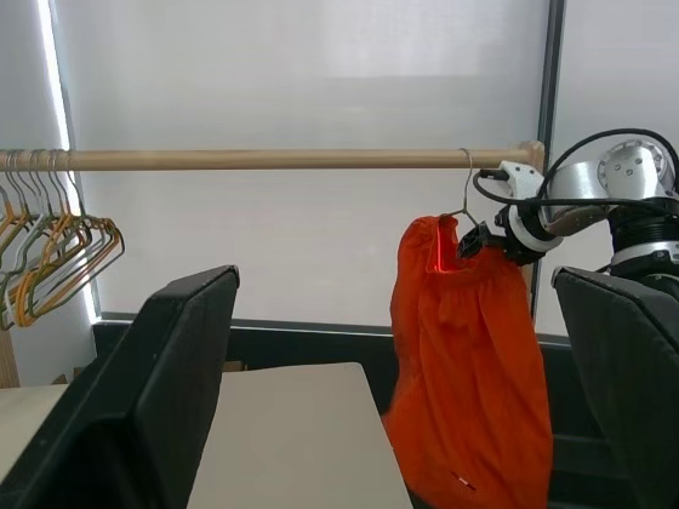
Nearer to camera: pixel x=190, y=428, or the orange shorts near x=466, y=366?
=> pixel x=190, y=428
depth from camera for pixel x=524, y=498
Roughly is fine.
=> approximately 61 cm
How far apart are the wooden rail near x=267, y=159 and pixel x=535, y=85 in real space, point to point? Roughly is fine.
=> approximately 73 cm
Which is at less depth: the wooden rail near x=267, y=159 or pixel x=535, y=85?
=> the wooden rail near x=267, y=159
